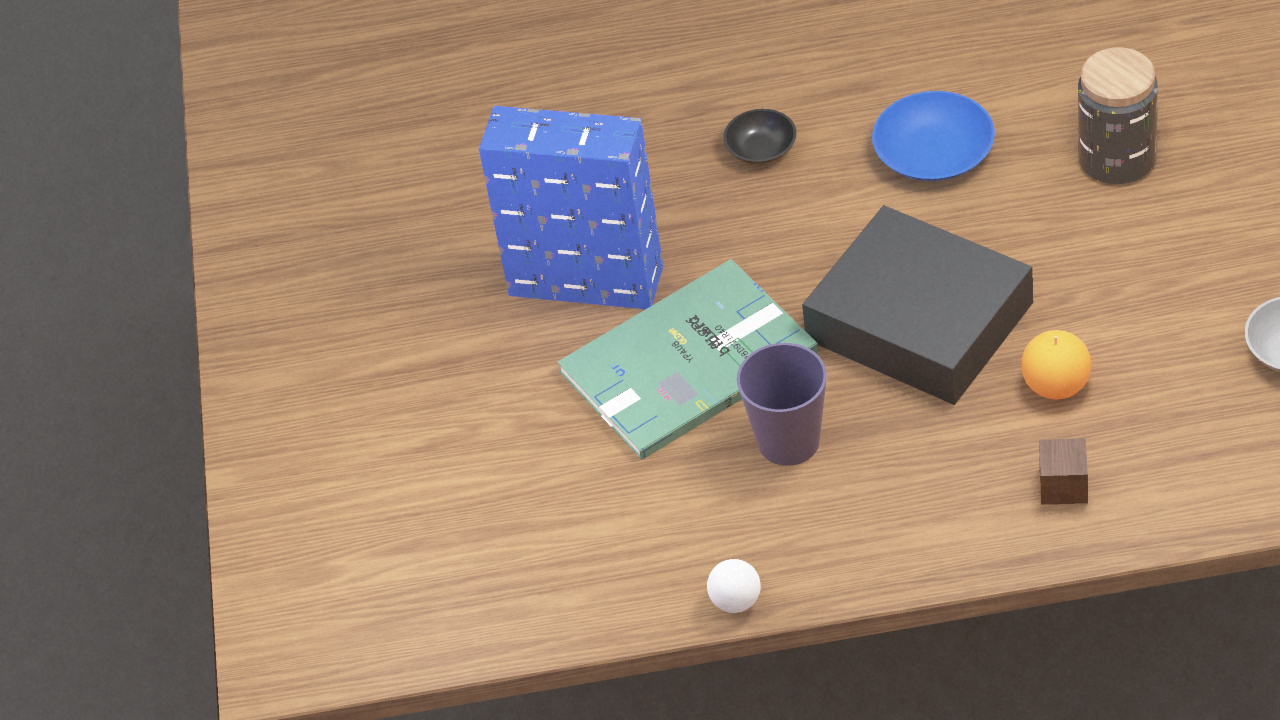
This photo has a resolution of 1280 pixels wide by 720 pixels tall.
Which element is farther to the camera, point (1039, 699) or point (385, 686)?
point (1039, 699)

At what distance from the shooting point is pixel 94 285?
4.35 m

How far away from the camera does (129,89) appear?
4.59 m

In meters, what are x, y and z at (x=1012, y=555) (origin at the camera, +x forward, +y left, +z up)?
(3.083, -0.352, -0.185)

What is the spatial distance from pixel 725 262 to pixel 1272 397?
0.57m

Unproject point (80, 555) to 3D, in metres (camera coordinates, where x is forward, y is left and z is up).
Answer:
(4.056, 0.695, -0.243)

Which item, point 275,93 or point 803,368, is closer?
point 803,368

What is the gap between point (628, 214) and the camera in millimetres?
3225

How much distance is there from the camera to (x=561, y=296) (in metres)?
3.35

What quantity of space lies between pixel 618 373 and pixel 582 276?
0.385 ft

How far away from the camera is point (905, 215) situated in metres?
3.30

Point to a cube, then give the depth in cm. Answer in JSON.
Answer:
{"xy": [1063, 471], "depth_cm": 308.5}

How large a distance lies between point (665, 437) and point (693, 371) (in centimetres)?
8.5

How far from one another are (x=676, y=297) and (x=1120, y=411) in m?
0.47

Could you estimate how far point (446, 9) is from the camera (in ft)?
11.99

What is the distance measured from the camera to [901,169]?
3.41m

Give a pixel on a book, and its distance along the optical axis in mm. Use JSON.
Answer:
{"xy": [679, 358], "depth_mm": 3265}

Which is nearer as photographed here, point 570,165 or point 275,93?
point 570,165

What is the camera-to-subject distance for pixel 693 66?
3.55 meters
